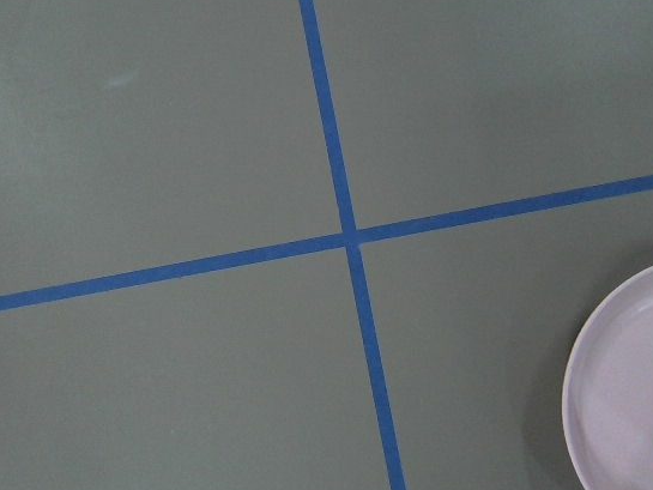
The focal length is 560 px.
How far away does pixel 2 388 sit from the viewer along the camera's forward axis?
38.8 centimetres

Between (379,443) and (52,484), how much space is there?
0.229m

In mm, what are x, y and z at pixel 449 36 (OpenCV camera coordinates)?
(89, -150, 403)

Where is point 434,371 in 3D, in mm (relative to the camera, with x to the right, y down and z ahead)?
(75, 88, 384)

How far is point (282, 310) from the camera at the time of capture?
15.31 inches

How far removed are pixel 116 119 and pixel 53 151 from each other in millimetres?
51

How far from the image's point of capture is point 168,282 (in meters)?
0.392

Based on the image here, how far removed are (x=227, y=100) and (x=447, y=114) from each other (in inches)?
6.23

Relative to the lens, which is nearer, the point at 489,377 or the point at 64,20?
the point at 489,377

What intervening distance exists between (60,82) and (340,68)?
0.204 metres

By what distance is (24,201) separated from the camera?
0.398 metres

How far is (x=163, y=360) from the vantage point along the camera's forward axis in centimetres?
38.7

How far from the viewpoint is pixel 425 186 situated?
39.5 centimetres

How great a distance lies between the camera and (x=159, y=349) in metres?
0.388

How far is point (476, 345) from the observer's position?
1.263ft

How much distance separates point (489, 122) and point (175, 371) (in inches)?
11.13

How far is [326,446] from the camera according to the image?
381mm

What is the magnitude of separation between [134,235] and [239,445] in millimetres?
164

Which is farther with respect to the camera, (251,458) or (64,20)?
(64,20)

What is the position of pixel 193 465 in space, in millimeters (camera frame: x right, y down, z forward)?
(-92, 152, 381)
